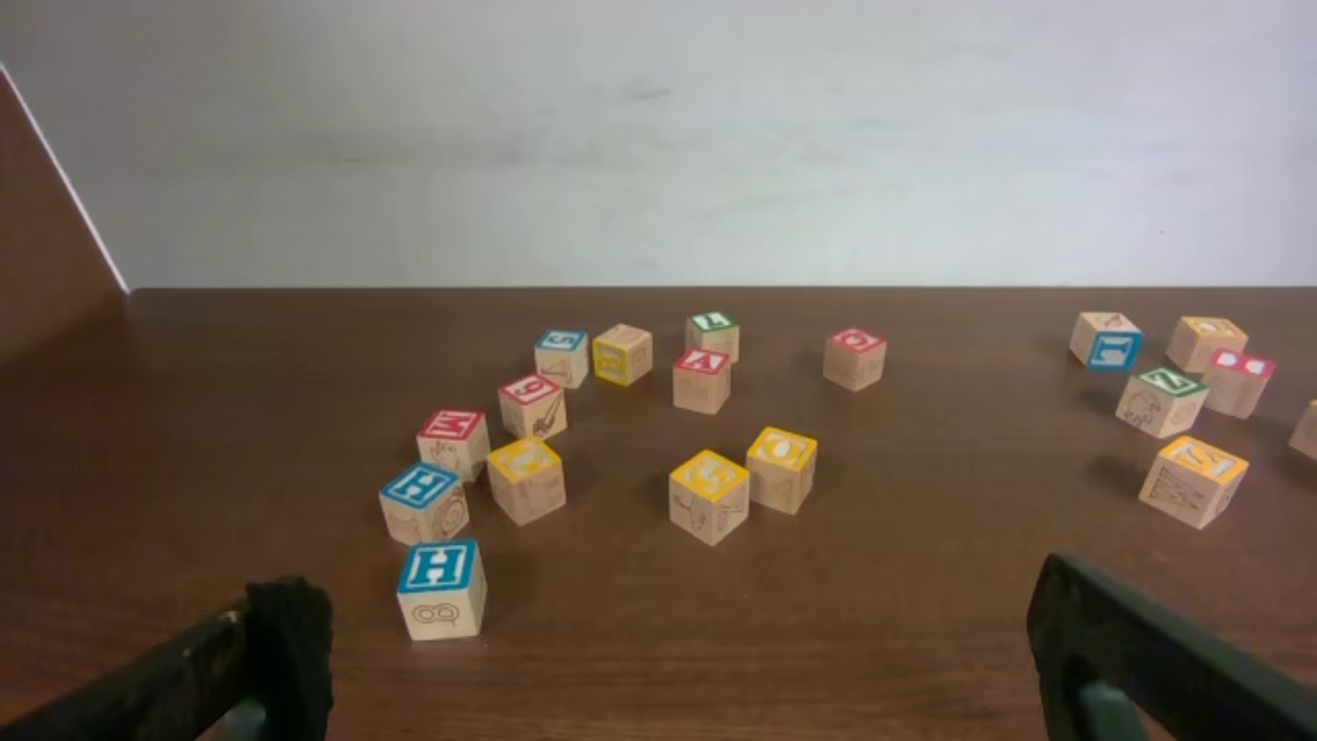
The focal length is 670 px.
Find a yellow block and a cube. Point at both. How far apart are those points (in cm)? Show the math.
Yellow block: at (706, 474), depth ≈ 34.0 cm
Cube: at (441, 583), depth ≈ 27.7 cm
Difference across the image ≈ 12.0 cm
Depth difference = 34.0 − 27.7 = 6.3 cm
Straight-line distance = √(difference across the image² + depth difference²) = √(12.0² + 6.3²) = 13.6 cm
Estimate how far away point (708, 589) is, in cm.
31.2
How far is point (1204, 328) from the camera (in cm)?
47.4
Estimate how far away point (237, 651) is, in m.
0.074
